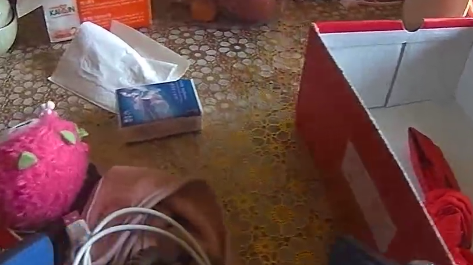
> Does a rightward nudge carry the tissue pack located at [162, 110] toward the centre or away from the centre of the image?
toward the centre
> Reading the scene left to right like a line of text, which comes first, the tissue pack or the fuzzy pink toy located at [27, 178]?
the fuzzy pink toy
> Should a centred tool travel towards or away from the right side of the frame to grab the fuzzy pink toy?
away from
